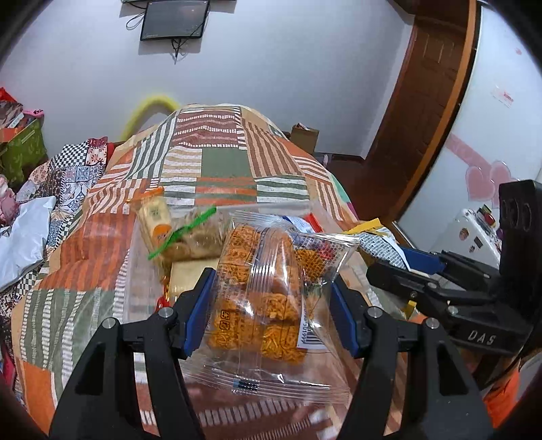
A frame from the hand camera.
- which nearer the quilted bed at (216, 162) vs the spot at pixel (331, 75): the quilted bed at (216, 162)
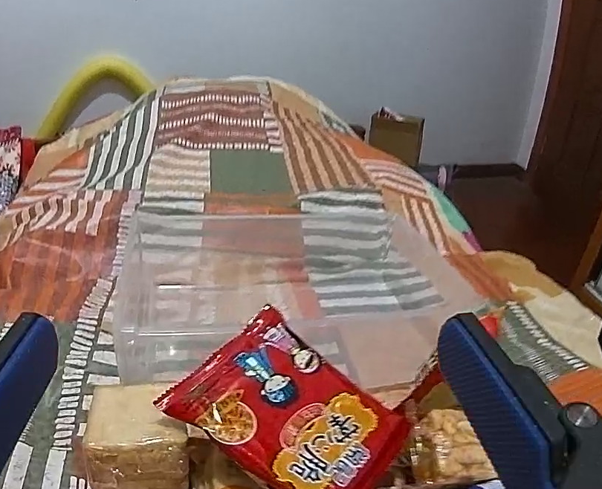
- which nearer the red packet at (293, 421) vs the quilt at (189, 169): the red packet
